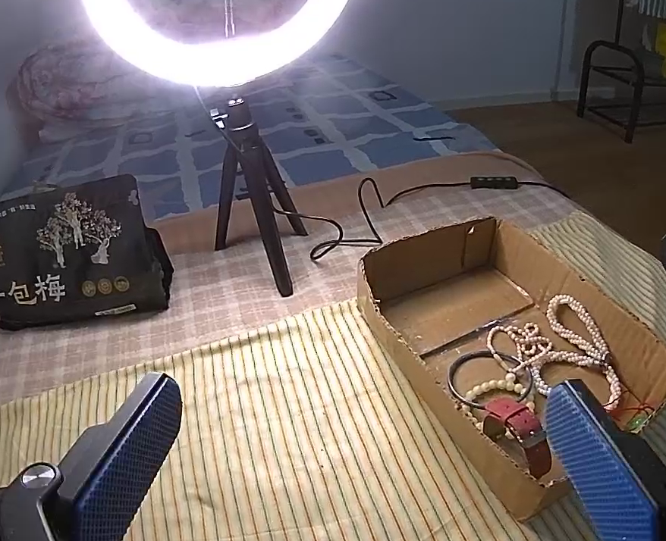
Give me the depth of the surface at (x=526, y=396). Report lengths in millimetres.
335
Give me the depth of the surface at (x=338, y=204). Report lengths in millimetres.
624
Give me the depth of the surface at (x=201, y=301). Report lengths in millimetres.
482
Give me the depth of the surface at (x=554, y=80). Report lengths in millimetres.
1949
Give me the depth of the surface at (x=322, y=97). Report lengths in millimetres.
1100
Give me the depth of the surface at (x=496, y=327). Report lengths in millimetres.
411
